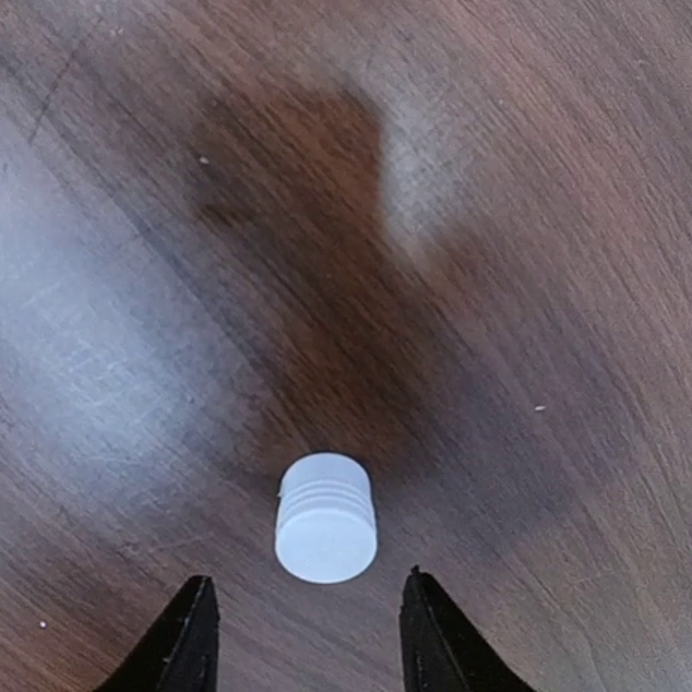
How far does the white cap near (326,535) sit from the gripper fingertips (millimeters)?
~16 millimeters
